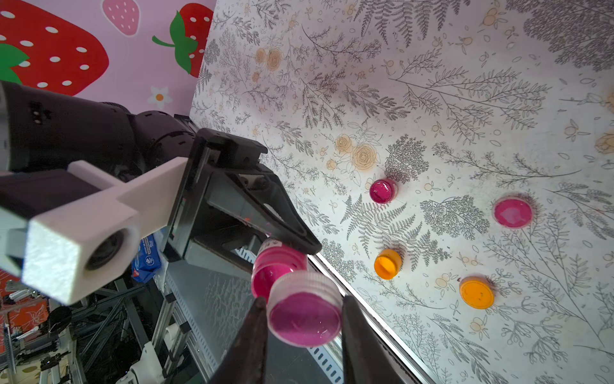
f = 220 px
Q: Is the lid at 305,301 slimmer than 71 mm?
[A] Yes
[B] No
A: [A]
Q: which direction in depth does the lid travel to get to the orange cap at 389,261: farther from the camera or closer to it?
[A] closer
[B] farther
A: [B]
